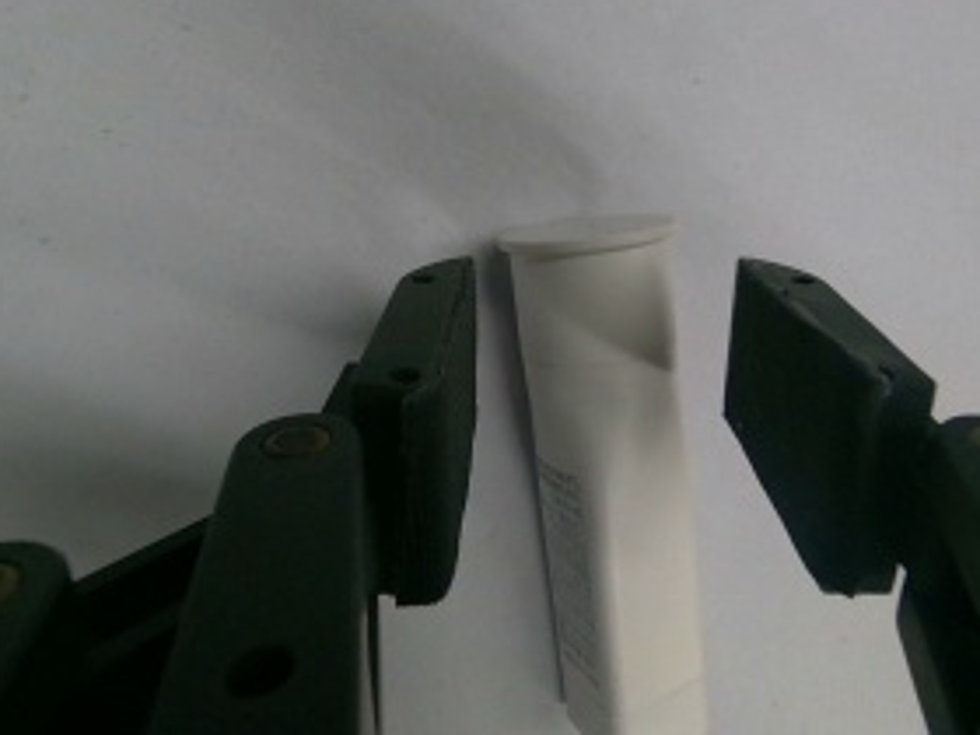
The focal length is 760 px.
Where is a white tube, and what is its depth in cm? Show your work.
Position in the image: (607, 474)
Edges: (538, 483), (688, 471)
Size in pixels = sqrt((688 - 538)**2 + (483 - 471)**2) = 150 px
True size ~ 2.4 cm
Distance from the camera = focal length * true size / size in pixels = 760 * 2.4 / 150 = 12.2 cm
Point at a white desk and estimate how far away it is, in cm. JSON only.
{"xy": [127, 106], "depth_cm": 10.0}
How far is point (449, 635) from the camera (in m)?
0.130
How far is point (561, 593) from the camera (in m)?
0.128
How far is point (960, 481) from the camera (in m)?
0.067
